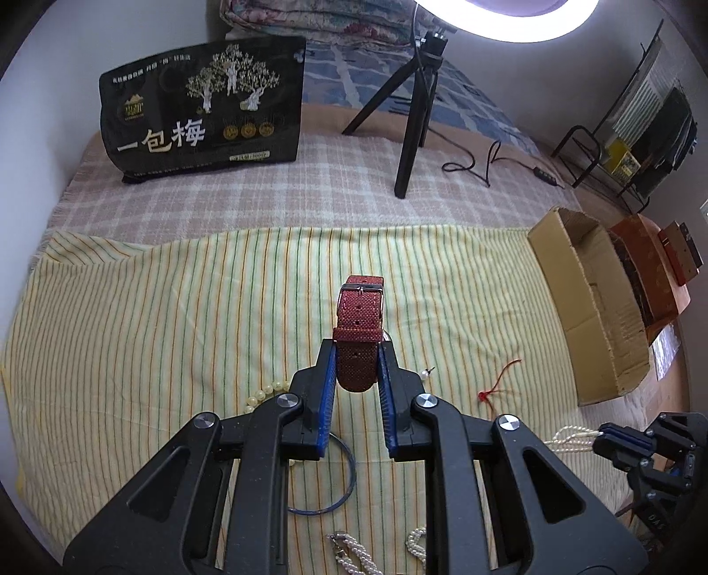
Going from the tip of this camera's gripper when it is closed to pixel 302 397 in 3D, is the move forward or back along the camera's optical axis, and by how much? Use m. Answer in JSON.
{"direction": "back", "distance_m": 0.049}

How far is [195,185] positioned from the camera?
250mm

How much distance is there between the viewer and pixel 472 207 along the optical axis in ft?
1.077

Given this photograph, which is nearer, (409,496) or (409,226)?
(409,496)

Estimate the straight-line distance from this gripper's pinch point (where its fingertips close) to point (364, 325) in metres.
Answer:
0.023

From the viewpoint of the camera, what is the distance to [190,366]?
170mm

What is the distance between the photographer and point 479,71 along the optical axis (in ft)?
3.789

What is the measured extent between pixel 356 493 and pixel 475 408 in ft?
0.402

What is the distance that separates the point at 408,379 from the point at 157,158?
0.321 metres

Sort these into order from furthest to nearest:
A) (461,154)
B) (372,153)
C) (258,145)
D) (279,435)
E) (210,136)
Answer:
(461,154) > (372,153) > (258,145) > (210,136) > (279,435)

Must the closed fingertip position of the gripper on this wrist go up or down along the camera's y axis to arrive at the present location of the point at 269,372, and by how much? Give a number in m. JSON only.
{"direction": "down", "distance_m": 0.034}

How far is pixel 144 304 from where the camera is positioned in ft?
0.588

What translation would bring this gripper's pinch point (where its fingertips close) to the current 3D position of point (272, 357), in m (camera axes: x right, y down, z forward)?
(-0.061, 0.023, 0.060)

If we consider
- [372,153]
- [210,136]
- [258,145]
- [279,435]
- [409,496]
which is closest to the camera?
[279,435]

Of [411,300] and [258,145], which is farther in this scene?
[258,145]

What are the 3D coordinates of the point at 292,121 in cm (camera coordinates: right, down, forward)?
(-6.8, -17.1, 25.5)

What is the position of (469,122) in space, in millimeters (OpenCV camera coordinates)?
(269, -368, 525)

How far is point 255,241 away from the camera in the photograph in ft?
0.761

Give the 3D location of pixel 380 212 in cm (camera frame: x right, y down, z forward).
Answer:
(2.7, -7.1, 28.4)

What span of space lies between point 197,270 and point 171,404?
0.372ft

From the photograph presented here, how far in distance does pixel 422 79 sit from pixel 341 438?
0.348 meters

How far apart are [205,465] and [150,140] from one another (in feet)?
1.011

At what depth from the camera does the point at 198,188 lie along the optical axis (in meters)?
0.249

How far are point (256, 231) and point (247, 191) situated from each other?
5.9cm

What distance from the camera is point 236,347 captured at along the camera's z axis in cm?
18.7

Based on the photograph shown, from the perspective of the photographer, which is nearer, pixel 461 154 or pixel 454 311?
pixel 454 311

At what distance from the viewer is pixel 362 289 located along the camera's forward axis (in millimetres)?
125
